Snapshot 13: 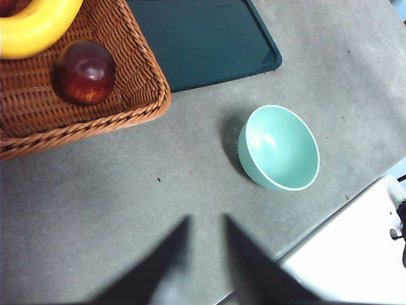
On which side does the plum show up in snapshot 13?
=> left
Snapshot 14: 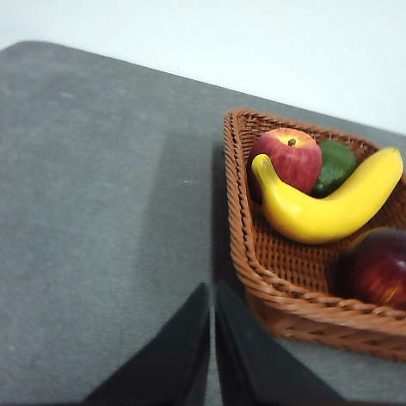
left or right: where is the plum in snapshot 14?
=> right
